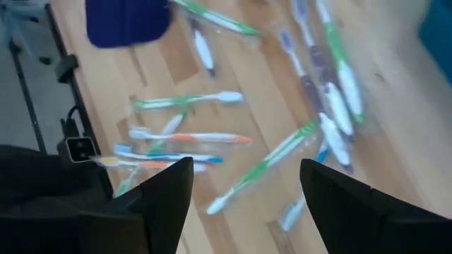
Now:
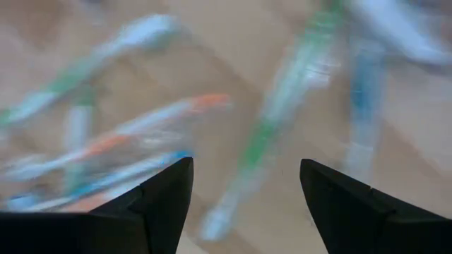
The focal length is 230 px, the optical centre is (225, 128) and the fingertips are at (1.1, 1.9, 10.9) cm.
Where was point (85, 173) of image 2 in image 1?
[162, 147]
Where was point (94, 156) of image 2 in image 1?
[172, 141]
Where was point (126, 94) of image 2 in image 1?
[204, 119]
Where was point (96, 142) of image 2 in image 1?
[176, 135]
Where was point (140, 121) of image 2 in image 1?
[204, 134]
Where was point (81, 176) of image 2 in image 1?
[159, 148]
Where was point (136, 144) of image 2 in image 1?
[196, 145]
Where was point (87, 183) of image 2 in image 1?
[160, 153]
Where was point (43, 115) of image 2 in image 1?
[159, 110]
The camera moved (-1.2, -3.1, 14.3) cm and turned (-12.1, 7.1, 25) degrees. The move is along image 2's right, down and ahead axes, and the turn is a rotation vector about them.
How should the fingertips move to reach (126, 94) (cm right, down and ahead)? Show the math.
Match in image 1: (204, 119)
Lens distortion: small
With the camera's turn undone = (204, 119) rotated by (12.1, -7.1, -25) degrees = (162, 87)
Disparity in x = 162 - 126 = 36 px
Pixels from centre = 162 - 225 = -63 px
Depth = (focal length * move right - pixels from centre * move ahead) / disparity = (230 * (-1.2) - (-63) * 14.3) / 36 = (-276 - (-900.9)) / 36 = 624.9 / 36 = 17.4 cm
Right of the camera = (x - centre x) * depth / focal length = (126 - 225) * 17.4 / 230 = -7.5 cm
Down from the camera = (y - centre y) * depth / focal length = (94 - 128) * 17.4 / 230 = -2.6 cm
From the fingertips = (right, down, depth) - fingertips = (-7.5, -2.6, 17.4) - (1.1, 1.9, 10.9) = (-8.6, -4.5, 6.5) cm
If I closed now, would that point be between the fingertips? no
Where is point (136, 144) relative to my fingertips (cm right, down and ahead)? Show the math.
Match in image 1: (196, 145)
Lens distortion: small
With the camera's turn undone = (196, 145) rotated by (12.1, -7.1, -25) degrees = (167, 115)
Disparity in x = 167 - 136 = 31 px
Pixels from centre = 167 - 225 = -58 px
Depth = (focal length * move right - pixels from centre * move ahead) / disparity = (230 * (-1.2) - (-58) * 14.3) / 31 = (-276 - (-829.4)) / 31 = 553.4 / 31 = 17.9 cm
Right of the camera = (x - centre x) * depth / focal length = (136 - 225) * 17.9 / 230 = -6.9 cm
Down from the camera = (y - centre y) * depth / focal length = (144 - 128) * 17.9 / 230 = 1.2 cm
From the fingertips = (right, down, depth) - fingertips = (-6.9, 1.2, 17.9) - (1.1, 1.9, 10.9) = (-8.0, -0.7, 7.0) cm
If I closed now, would that point be between the fingertips? no
